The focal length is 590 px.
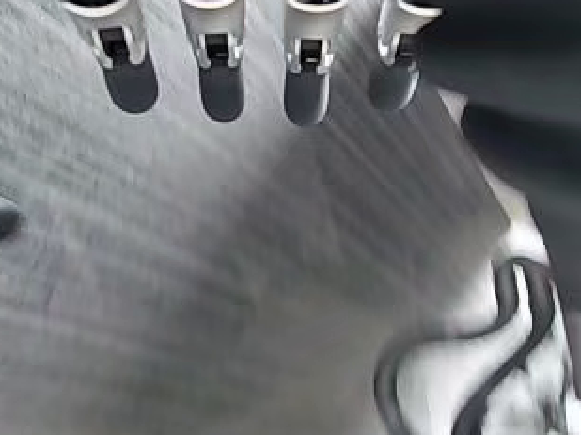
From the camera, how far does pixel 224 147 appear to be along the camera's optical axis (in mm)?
815

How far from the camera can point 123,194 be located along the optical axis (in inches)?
29.19

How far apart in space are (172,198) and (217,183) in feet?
0.232

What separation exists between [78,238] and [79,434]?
0.940ft

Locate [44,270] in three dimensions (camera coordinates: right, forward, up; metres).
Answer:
(-0.291, 0.711, -0.060)

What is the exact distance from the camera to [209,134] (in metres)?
0.793

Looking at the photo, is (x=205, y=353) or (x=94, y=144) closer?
(x=94, y=144)

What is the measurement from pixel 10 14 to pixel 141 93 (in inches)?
19.58

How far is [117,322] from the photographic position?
2.635ft

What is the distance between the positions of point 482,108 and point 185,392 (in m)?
0.912

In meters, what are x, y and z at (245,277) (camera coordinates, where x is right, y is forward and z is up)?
(-0.074, 0.930, -0.092)

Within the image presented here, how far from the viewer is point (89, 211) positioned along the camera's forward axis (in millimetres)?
721

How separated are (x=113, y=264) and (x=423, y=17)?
721 millimetres

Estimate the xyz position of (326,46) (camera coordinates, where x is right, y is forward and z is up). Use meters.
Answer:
(0.010, 0.174, 0.052)

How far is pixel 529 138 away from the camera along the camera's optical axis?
0.258 ft

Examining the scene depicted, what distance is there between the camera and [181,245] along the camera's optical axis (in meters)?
0.826

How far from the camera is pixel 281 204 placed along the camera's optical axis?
3.029 feet

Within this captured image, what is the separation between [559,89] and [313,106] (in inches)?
5.91

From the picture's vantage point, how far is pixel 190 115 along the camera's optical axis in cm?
76.3
